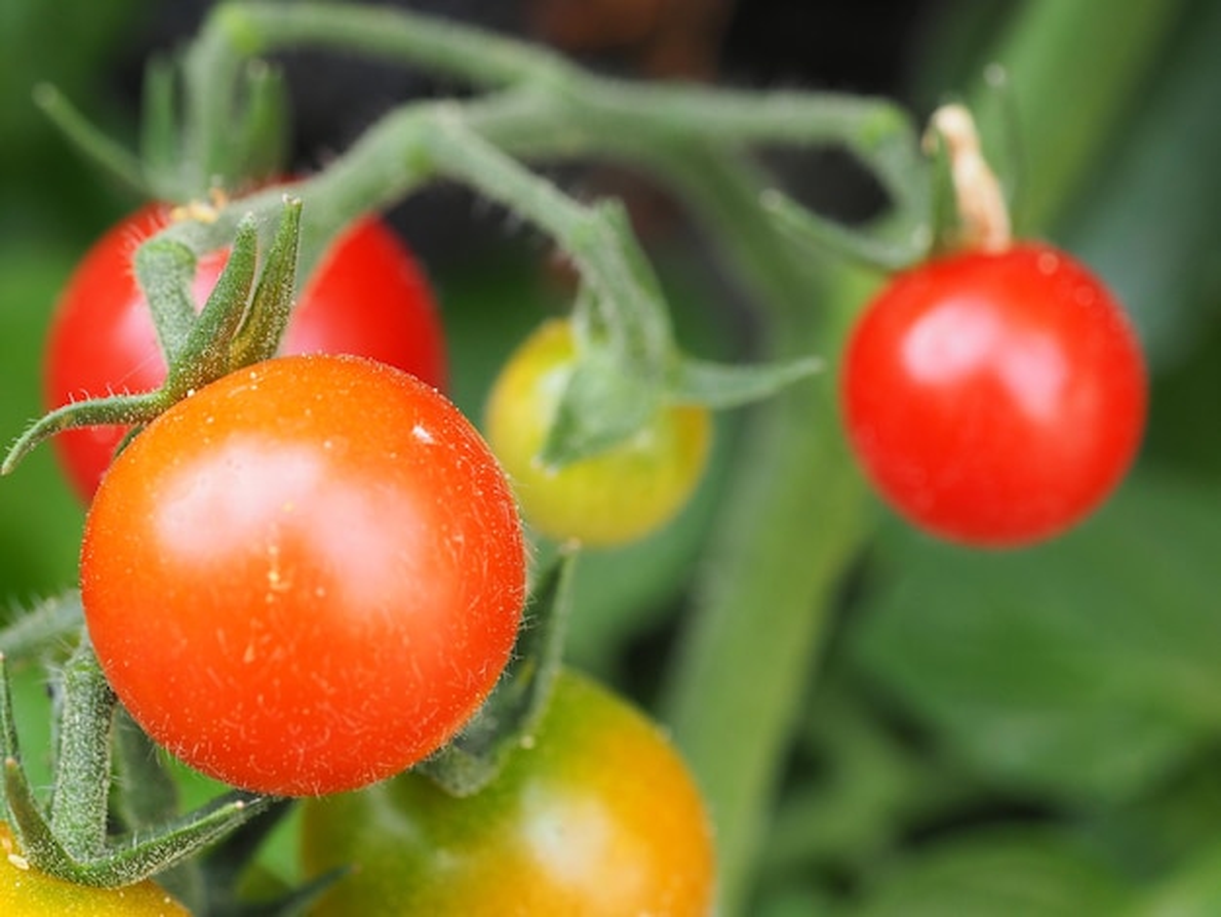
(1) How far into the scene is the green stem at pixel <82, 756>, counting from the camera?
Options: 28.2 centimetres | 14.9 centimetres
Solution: 14.9 centimetres
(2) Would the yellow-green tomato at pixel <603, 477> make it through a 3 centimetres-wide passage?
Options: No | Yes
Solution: Yes
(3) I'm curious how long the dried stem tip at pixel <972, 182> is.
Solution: 1.2 centimetres.
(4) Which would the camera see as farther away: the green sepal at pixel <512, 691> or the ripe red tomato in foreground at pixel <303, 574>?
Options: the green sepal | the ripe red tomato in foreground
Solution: the green sepal
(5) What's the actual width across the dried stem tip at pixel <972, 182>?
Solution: 0.3 centimetres.
